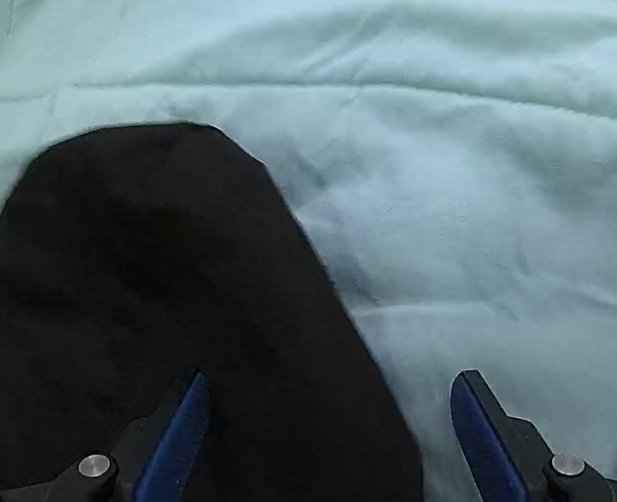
Prompt: Who's closer to the camera, pixel x=397, y=386 or the black garment seen at x=159, y=323?
[A] pixel x=397, y=386 [B] the black garment seen at x=159, y=323
Response: A

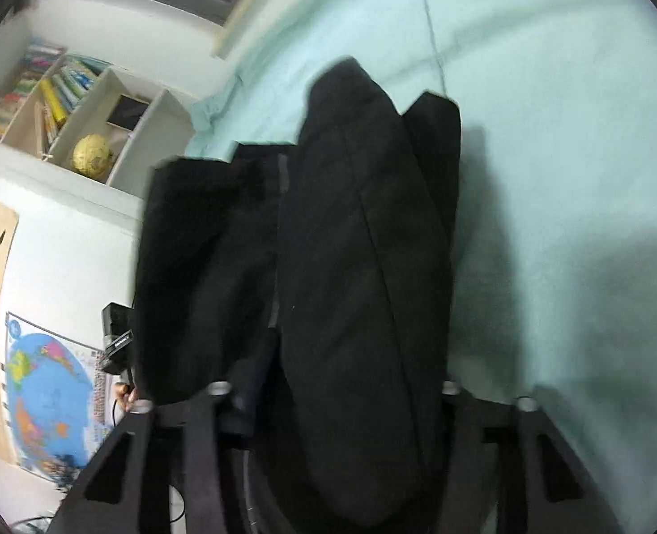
Prompt: Who's closer to the camera, pixel x=287, y=83 or pixel x=550, y=160?
[A] pixel x=550, y=160 [B] pixel x=287, y=83
Response: A

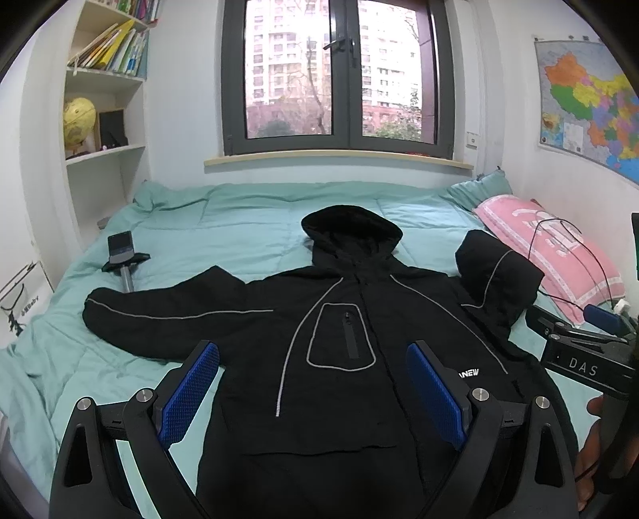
Prompt: Who's closer to the camera, the phone stand seen at x=124, y=260 or pixel x=224, y=434?
[A] the phone stand seen at x=124, y=260 [B] pixel x=224, y=434
Response: B

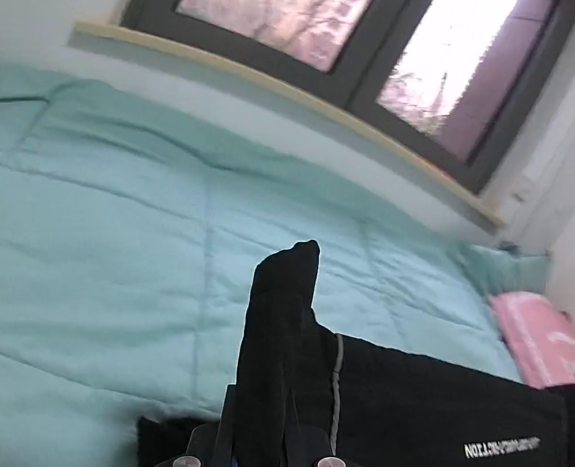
Prompt: Who's closer to the camera, pixel x=117, y=116 or pixel x=30, y=268?
[A] pixel x=30, y=268 [B] pixel x=117, y=116
Response: A

